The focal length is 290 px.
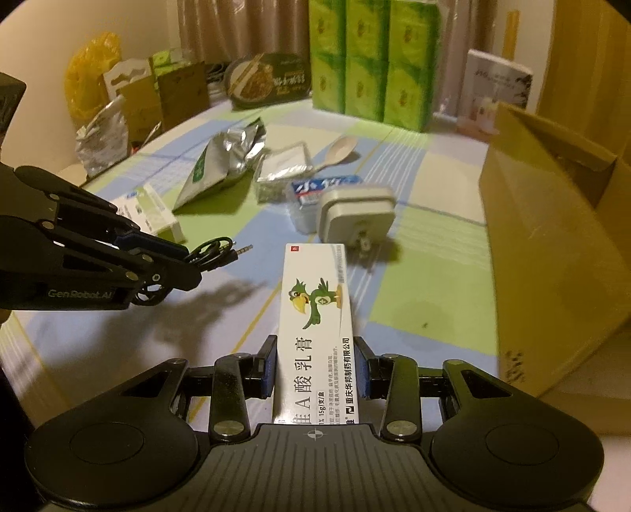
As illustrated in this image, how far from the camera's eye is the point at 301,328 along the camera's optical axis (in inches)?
5.37

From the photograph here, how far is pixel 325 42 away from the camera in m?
0.447

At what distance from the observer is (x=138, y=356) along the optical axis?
188 millimetres

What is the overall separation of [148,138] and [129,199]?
3.164ft

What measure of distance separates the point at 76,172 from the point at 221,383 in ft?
5.104

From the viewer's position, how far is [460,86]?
1.084m

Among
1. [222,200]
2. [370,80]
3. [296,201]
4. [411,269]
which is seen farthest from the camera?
[370,80]

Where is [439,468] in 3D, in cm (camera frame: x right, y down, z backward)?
(2.4, 3.7, -4.4)

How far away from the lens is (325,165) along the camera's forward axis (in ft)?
1.249

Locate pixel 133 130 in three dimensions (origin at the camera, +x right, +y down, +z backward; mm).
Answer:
(-788, -622, -1002)

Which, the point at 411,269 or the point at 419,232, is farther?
the point at 419,232

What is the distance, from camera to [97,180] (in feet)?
1.286

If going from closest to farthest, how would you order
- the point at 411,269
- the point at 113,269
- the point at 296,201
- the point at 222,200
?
the point at 113,269 → the point at 411,269 → the point at 296,201 → the point at 222,200

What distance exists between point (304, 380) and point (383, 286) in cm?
13.8

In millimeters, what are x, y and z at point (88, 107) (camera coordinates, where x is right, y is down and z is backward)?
(-1130, -828, -972)

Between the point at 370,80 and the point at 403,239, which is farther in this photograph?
the point at 370,80

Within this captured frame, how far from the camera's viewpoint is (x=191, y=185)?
315 millimetres

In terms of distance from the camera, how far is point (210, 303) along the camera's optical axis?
0.224m

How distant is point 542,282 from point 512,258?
2.52 inches

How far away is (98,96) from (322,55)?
1265 millimetres

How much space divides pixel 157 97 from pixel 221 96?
47.7 cm

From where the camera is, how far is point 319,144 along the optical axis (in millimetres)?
437

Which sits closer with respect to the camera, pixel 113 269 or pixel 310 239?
pixel 113 269
